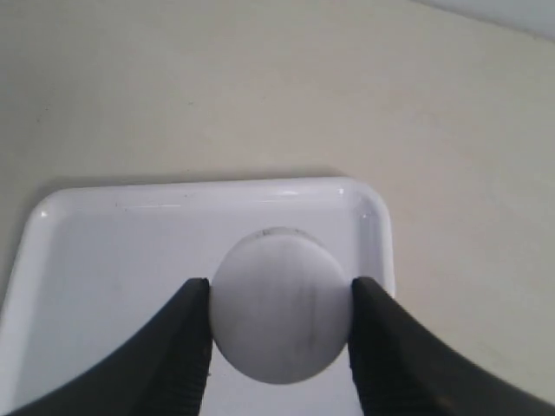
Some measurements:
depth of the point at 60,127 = 14.5 in
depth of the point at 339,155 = 11.9 in
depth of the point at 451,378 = 2.7 in
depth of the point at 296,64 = 13.6 in
